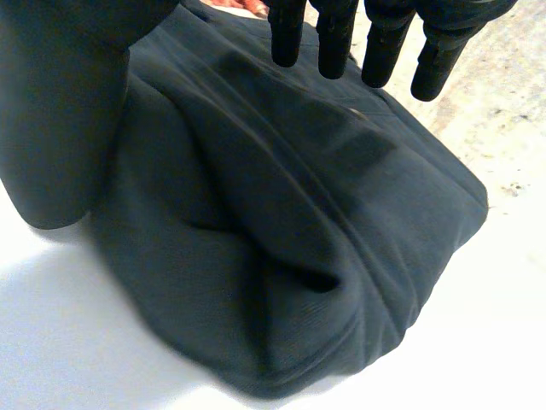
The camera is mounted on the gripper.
Need depth of the spot at 531,119 from the camera. Tell me briefly.
=> It's 21.8 inches away.
What depth would a depth sensor at the camera report for the spot at 508,68? Tell me briefly.
=> Around 22.3 inches.
What's the distance from my viewpoint to the spot at 503,63? Tell me briefly.
=> It's roughly 22.4 inches from the lens.
How far does the spot at 496,207 lie from the point of view of this shot? Tell me briefly.
=> Depth: 23.2 inches.
For this image, determine the depth of the spot at 517,141. Tell me briefly.
=> Close to 22.3 inches.
In this picture, how far from the camera is the spot at 435,133? Tell me briefly.
=> I'd say 25.1 inches.
